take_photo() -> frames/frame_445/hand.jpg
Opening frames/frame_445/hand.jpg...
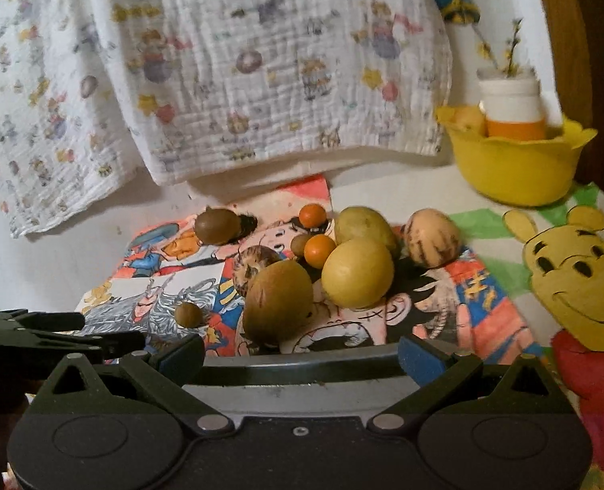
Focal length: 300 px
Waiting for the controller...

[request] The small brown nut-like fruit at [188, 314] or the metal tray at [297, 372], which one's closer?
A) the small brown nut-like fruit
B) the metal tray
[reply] B
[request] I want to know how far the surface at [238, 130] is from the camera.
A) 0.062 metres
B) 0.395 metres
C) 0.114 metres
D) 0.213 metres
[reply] B
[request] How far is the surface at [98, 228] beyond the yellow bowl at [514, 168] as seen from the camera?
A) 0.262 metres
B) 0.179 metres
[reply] A
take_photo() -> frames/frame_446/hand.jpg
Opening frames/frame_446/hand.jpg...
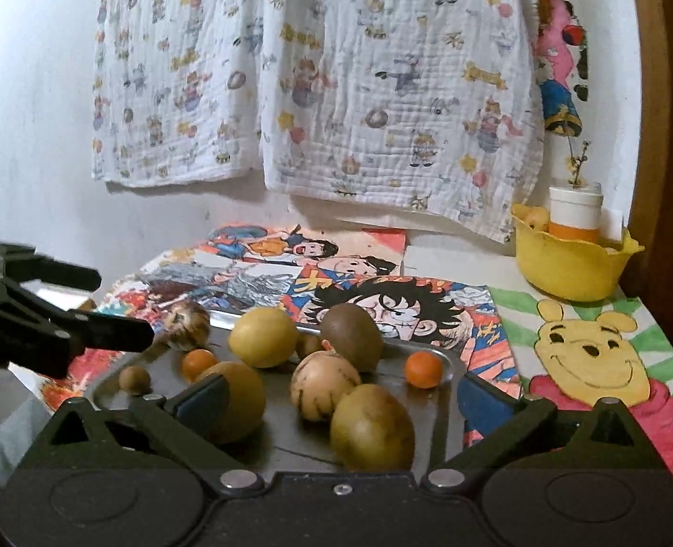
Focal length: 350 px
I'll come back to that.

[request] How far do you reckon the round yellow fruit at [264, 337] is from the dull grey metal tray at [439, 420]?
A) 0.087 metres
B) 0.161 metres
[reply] B
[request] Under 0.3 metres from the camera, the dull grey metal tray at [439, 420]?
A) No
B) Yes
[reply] B
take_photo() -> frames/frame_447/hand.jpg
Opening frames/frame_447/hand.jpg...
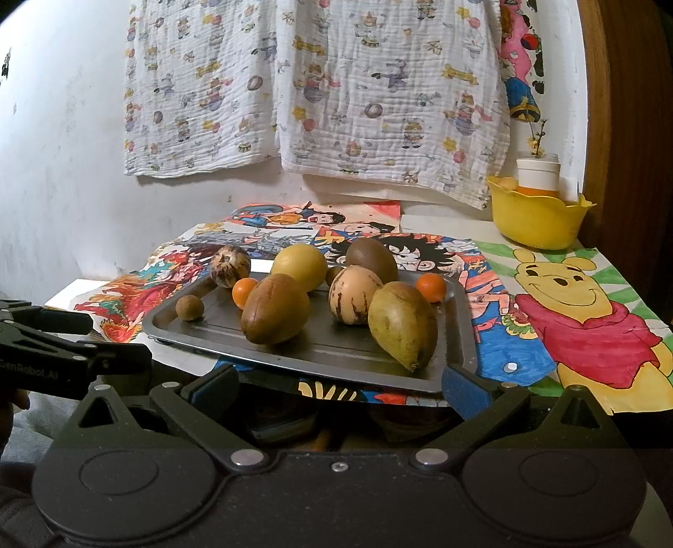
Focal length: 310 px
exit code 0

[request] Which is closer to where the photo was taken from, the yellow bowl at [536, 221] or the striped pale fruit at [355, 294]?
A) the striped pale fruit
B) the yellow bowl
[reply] A
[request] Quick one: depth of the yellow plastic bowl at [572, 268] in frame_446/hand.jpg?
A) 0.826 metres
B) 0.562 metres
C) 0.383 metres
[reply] C
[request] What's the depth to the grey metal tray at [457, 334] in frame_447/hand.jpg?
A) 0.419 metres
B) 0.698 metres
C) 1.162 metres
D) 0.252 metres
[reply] D
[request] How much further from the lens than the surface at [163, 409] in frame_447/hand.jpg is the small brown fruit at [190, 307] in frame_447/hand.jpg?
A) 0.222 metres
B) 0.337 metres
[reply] A
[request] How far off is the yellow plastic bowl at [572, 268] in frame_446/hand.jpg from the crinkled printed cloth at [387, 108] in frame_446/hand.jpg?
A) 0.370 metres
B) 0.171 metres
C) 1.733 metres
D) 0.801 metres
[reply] A
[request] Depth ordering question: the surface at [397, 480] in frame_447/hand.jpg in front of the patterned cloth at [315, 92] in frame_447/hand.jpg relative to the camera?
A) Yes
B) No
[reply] A
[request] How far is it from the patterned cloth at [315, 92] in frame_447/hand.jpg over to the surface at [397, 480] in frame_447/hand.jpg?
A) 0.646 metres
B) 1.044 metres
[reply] A
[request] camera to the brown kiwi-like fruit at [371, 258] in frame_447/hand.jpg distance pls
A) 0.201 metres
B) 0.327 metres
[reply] B
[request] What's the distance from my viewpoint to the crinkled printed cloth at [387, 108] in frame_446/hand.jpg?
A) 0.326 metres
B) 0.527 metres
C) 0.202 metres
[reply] B
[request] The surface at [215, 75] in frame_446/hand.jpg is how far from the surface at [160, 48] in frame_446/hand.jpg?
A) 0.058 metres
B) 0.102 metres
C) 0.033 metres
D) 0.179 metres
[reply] D
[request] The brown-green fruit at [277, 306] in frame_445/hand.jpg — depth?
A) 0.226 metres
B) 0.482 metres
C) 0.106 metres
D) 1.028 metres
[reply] A
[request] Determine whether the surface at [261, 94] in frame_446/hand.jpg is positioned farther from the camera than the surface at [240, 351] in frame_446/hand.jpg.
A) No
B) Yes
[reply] B
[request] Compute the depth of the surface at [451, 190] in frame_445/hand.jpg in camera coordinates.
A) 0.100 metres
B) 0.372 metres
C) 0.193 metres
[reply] B
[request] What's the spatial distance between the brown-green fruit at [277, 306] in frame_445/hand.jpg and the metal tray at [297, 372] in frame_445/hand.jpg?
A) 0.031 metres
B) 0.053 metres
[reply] B
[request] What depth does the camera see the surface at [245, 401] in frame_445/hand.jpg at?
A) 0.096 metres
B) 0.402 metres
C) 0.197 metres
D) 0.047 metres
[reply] C
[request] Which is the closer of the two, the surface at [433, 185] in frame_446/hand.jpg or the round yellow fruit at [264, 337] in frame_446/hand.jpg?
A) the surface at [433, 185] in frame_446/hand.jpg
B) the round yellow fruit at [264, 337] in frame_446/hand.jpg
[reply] B
